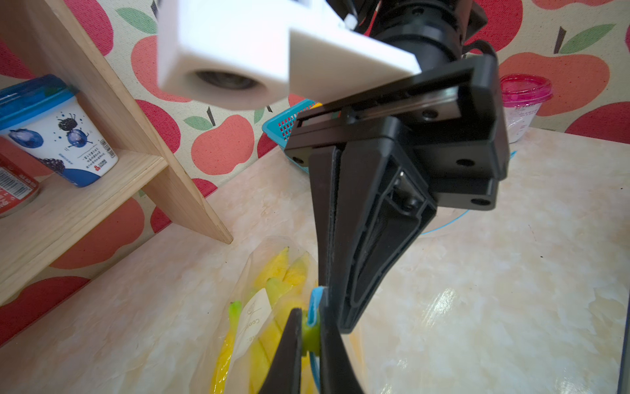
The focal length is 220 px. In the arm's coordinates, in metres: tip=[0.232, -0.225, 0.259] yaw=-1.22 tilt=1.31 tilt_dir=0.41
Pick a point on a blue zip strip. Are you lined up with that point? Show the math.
Blue zip strip: at (315, 303)
Spot straight below the gripper: (311, 317)
Offset right in the image ≈ 0.004 m
Offset up in the image ≈ 0.001 m
Image right, in the arm's axes = (cos(yaw), sin(yaw)) = (cos(-1.22), sin(-1.22)) = (0.344, -0.939)
Image up, in the arm's axes = (-sin(yaw), cos(yaw)) = (0.939, 0.344)
Move = offset right * image right + offset up * image up = 0.004 * (0.344, -0.939) + 0.001 * (0.939, 0.344) = (0.002, -0.003) m
Goal = tip + move = (0.232, -0.225) + (0.002, -0.003) = (0.234, -0.228) m
Length of the move = sqrt(0.002^2 + (-0.003)^2) = 0.004 m
Lined up (within 0.02 m)? 0.004 < 0.02, so yes
